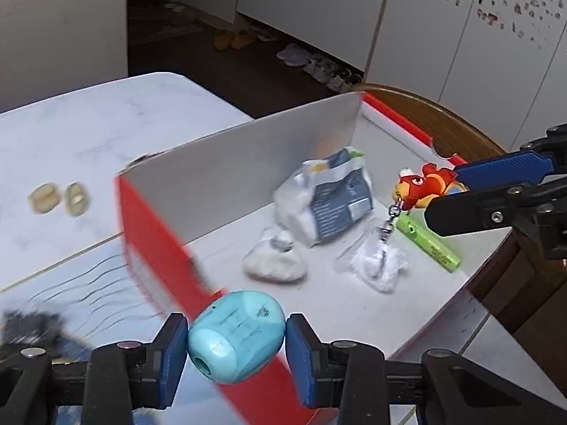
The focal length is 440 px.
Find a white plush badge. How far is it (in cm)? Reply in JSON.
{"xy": [274, 259], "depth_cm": 36.8}
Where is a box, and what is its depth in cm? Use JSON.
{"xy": [197, 204], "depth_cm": 37.7}
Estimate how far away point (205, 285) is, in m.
0.256
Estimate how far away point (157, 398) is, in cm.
9.7
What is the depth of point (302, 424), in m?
0.216
